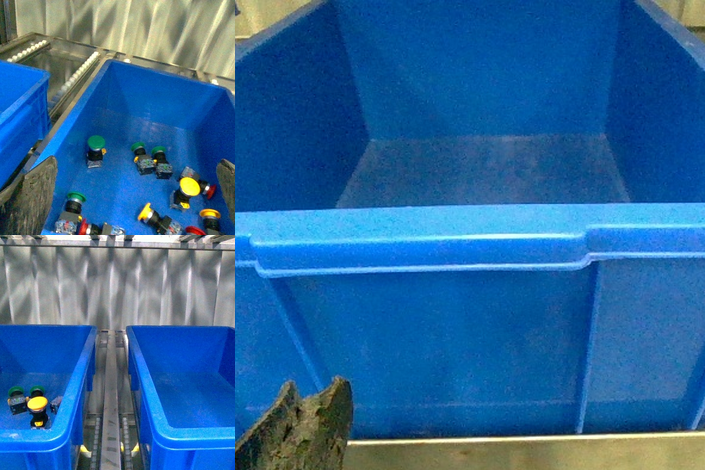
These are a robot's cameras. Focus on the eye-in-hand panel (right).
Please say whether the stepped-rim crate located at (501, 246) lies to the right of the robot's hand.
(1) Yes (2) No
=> (2) No
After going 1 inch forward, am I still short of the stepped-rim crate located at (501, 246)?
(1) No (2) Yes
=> (2) Yes
